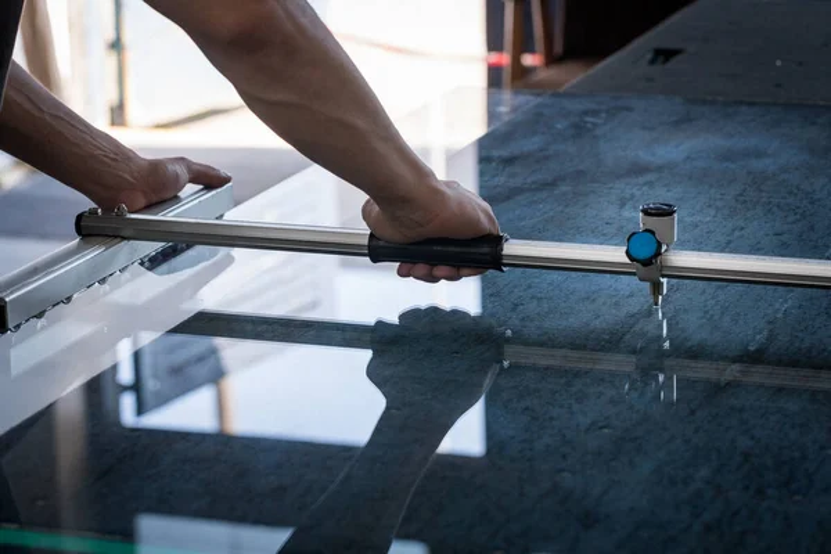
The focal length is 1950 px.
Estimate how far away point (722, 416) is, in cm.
158.5
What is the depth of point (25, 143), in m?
1.970
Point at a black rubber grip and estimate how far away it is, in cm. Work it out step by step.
Position in the image: (443, 252)
Opposite edges: (370, 251), (502, 252)
Size in the image = √((502 − 370)² + (252 − 251)²) = 132 px
True size ≈ 12.0 cm
Depth = focal length × true size ÷ size in the image = 1950 × 12.0 ÷ 132 = 177.3 cm
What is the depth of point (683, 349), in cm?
171.8
